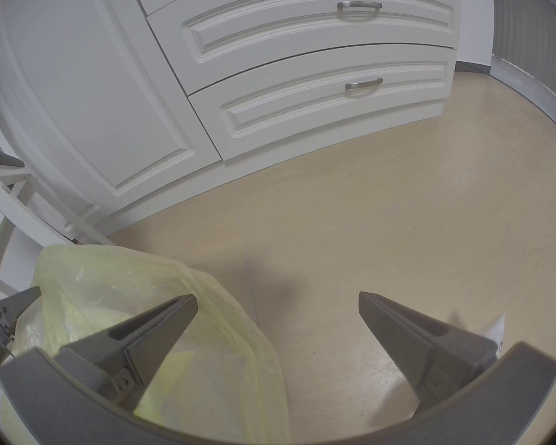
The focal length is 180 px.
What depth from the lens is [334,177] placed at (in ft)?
1.36

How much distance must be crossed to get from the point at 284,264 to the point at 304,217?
0.355 feet

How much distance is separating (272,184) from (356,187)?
207 mm

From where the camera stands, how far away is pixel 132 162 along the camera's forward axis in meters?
0.35

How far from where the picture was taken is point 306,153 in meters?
0.48

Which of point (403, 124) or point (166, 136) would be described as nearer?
point (166, 136)

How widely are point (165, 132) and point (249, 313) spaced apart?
41.9 cm

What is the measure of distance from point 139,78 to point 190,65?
0.361ft

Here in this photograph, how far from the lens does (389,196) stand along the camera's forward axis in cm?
34.6

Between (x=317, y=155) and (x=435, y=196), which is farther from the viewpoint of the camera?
(x=317, y=155)

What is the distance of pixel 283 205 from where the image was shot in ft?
1.33

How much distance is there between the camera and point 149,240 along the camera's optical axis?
18.24 inches

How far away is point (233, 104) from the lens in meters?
0.32

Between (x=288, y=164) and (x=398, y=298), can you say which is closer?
(x=398, y=298)

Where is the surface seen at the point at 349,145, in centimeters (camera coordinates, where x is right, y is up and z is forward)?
(21.0, 22.2, 46.4)

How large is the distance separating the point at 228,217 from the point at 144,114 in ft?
1.02

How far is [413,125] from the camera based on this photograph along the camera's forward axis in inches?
17.69

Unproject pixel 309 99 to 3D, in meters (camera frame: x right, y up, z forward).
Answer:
(0.075, 0.281, 0.346)

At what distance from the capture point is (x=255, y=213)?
0.41 m

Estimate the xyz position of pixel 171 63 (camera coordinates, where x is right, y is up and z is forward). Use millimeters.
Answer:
(-200, 292, 218)

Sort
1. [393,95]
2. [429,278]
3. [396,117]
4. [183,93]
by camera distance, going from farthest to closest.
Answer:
[396,117] → [393,95] → [183,93] → [429,278]

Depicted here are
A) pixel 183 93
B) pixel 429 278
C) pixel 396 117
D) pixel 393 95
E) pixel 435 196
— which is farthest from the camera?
pixel 396 117

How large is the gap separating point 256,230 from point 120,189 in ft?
1.41
